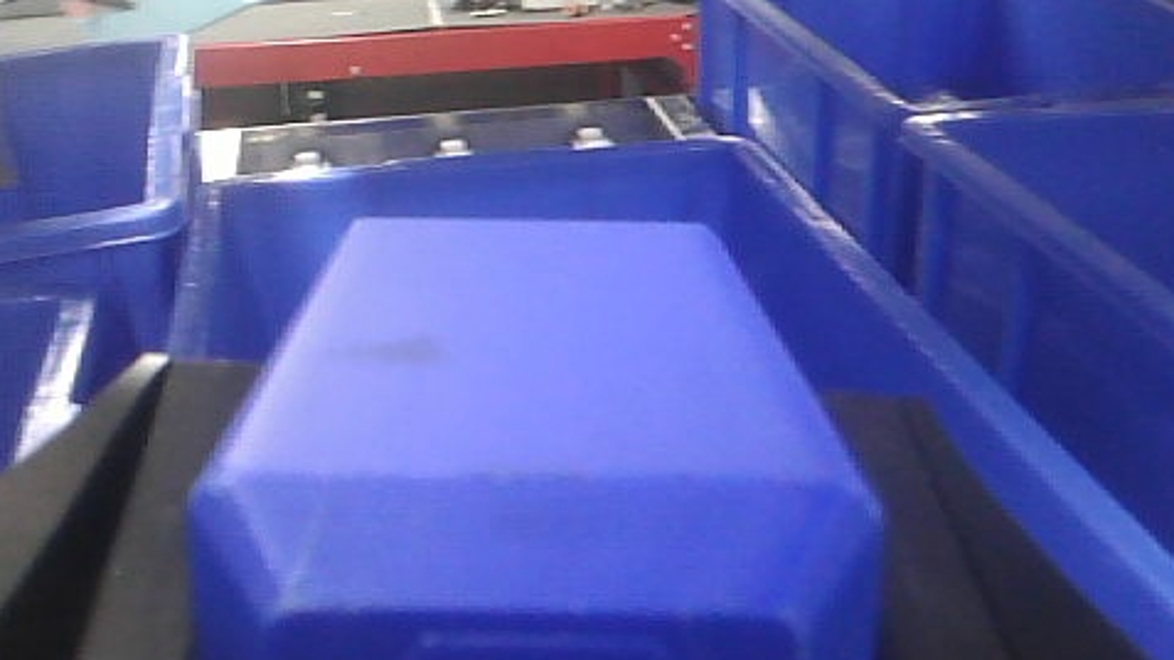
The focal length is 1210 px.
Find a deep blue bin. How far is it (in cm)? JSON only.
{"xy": [483, 567], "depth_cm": 6.9}
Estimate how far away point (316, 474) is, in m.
0.075
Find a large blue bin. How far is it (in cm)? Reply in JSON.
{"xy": [1172, 198], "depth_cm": 79.2}
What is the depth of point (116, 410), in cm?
10.5
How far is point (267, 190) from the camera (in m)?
0.763
